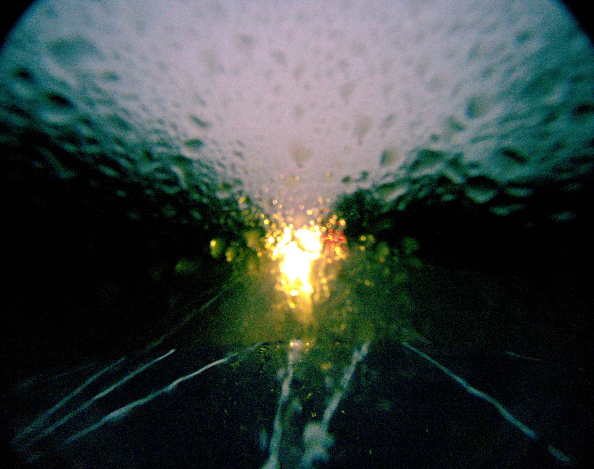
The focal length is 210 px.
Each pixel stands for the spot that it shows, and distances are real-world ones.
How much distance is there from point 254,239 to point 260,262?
18742 millimetres

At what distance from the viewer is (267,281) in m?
7.63

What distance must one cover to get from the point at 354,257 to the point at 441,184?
1149cm

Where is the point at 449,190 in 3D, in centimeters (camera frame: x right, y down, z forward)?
(1058, -327, 1462)

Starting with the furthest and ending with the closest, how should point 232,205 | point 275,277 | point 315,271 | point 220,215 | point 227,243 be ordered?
1. point 232,205
2. point 220,215
3. point 227,243
4. point 315,271
5. point 275,277

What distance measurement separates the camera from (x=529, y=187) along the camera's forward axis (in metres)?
11.3

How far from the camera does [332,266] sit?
34.6ft

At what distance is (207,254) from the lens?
18164 mm

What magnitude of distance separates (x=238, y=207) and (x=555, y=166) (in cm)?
3973

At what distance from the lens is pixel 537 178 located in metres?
10.2

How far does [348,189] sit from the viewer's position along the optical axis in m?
44.5

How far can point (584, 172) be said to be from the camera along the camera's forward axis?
7.70m

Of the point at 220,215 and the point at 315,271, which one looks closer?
the point at 315,271

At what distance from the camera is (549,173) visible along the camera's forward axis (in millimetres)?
9732

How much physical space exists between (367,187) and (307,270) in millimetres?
39614

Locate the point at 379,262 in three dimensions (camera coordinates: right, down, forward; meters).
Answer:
(4.39, 1.38, 11.20)

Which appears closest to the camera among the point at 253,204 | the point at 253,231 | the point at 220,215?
the point at 220,215

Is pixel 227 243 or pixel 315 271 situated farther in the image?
pixel 227 243

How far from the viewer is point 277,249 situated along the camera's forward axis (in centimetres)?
2344

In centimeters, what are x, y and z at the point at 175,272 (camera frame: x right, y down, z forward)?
(-690, 203, 1177)

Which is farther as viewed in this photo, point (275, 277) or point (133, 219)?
point (133, 219)

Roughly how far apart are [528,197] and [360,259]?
8811 mm

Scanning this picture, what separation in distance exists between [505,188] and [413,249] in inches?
266
